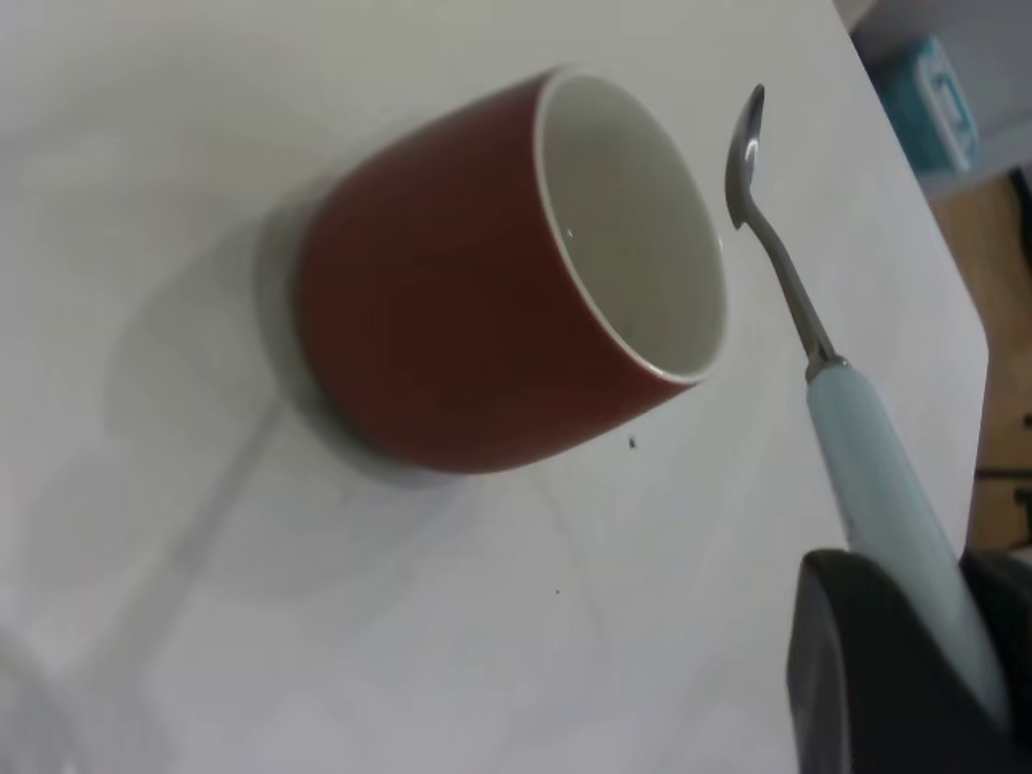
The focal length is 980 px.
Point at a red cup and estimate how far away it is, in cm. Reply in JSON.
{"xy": [510, 278], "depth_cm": 21.9}
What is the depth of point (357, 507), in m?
0.265
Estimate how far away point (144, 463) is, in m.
0.222
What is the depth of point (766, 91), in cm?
58.6
